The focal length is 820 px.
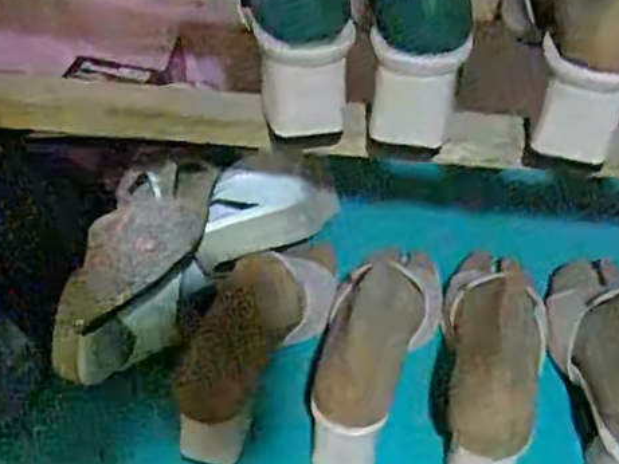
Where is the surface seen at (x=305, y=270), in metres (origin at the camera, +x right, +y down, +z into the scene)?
(-0.004, 0.032, 0.689)

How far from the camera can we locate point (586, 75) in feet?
1.518

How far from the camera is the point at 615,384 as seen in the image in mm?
596

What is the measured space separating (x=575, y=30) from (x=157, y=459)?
1.408 feet

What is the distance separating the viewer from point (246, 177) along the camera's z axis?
0.693 m

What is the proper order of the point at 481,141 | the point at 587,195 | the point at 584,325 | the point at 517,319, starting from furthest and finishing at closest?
the point at 587,195
the point at 584,325
the point at 517,319
the point at 481,141

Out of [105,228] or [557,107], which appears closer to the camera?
[557,107]

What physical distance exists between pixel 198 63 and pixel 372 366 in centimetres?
47.3

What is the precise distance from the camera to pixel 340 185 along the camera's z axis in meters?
0.762

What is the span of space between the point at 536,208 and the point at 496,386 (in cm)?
28.4

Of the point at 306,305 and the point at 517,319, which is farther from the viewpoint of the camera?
the point at 306,305

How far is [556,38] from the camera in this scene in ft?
1.600

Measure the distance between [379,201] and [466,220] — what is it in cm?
8.8

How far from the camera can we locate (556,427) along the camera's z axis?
680 mm

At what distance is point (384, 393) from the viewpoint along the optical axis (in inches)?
22.13

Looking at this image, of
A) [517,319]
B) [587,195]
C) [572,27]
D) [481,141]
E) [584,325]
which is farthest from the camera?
[587,195]

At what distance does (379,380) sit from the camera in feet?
1.826

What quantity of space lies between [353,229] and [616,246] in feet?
0.808

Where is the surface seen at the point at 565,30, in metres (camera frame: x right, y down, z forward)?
(0.145, -0.114, 0.470)

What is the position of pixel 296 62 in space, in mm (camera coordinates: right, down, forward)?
(-8, -98, 474)

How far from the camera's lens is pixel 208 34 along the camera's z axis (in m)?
0.858

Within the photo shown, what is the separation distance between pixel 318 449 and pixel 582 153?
0.957 ft
